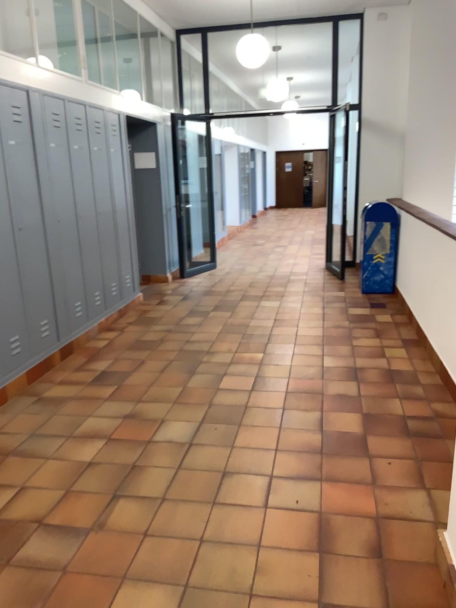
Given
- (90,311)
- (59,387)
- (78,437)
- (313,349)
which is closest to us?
(78,437)

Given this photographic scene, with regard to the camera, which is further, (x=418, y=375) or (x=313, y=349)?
(x=313, y=349)

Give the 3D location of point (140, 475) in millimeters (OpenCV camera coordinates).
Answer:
(-447, 915, 2623)

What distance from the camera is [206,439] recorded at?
2961 mm

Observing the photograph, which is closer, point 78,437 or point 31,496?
point 31,496

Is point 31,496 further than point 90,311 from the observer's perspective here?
No

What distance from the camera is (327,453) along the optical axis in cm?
277

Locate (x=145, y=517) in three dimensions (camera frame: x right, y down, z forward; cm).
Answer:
(-37, 99, 229)

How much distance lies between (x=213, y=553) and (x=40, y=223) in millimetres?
2835

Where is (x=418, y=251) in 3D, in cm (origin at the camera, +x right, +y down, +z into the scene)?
(177, -42, 472)

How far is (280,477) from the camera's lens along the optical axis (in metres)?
2.57

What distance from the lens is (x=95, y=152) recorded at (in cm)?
480

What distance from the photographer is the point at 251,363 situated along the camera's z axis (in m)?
4.10

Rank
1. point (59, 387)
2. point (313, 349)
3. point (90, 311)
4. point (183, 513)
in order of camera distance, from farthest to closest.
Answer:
point (90, 311)
point (313, 349)
point (59, 387)
point (183, 513)

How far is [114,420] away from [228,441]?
0.77 meters

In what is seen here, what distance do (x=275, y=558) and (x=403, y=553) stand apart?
1.69 ft

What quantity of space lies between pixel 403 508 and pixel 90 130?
159 inches

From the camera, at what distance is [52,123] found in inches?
161

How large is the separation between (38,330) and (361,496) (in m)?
2.70

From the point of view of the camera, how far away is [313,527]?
86.7 inches

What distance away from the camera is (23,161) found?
12.2 feet

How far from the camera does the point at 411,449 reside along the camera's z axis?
279cm

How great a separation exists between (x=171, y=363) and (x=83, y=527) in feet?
6.46
